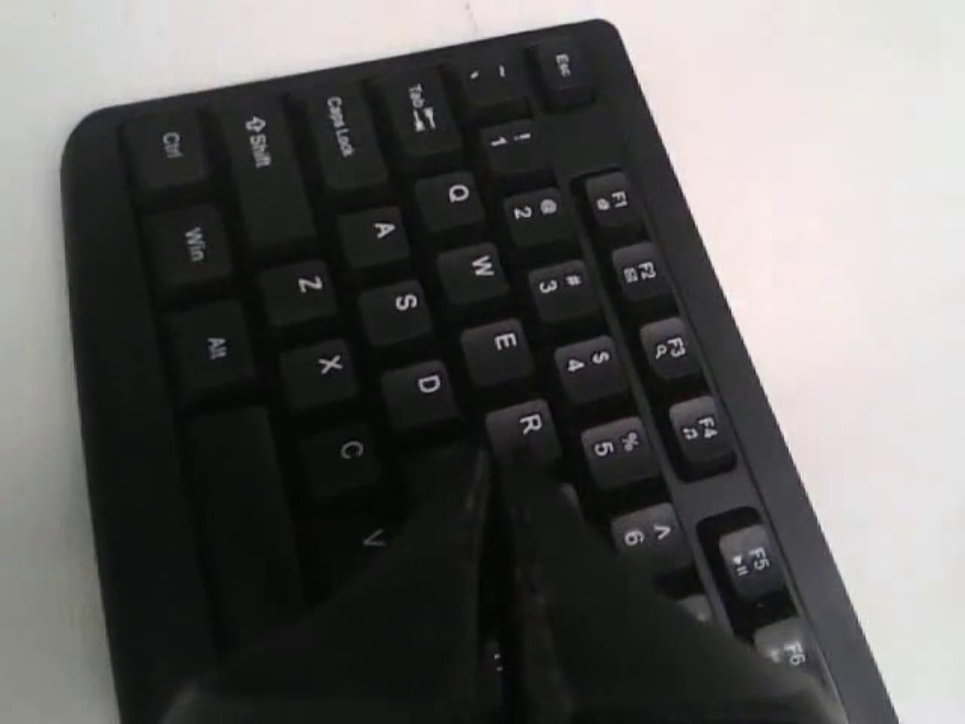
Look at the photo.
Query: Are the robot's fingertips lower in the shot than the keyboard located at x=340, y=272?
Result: Yes.
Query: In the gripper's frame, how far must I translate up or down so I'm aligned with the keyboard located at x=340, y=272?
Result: 0.028 m up.
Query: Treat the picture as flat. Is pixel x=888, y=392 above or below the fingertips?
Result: Above.
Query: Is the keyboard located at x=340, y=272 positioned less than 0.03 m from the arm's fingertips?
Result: No.
